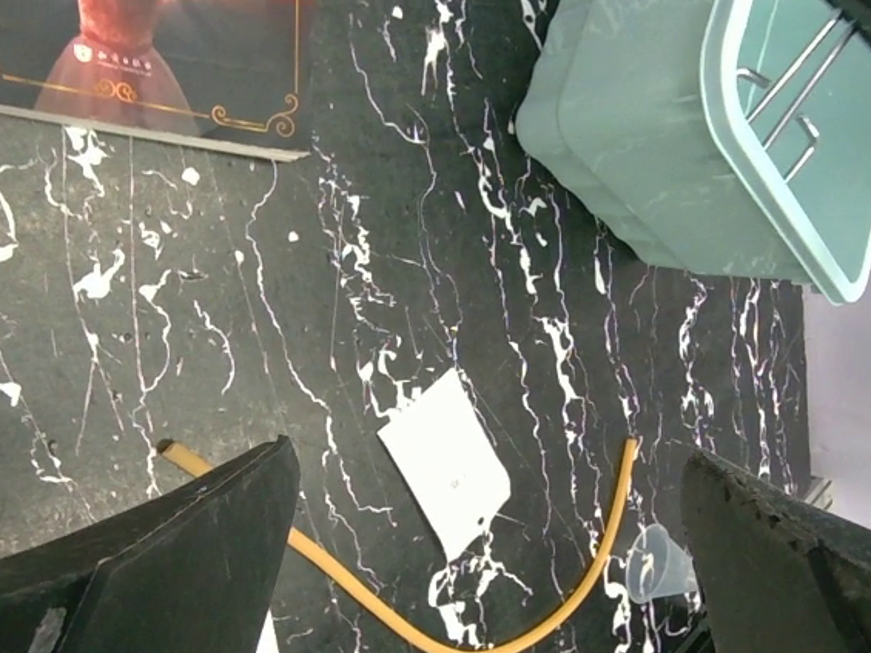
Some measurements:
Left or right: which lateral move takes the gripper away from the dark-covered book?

right

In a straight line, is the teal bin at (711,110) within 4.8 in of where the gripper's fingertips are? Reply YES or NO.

NO.

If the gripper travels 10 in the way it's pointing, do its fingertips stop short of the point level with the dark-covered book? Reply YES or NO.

NO.

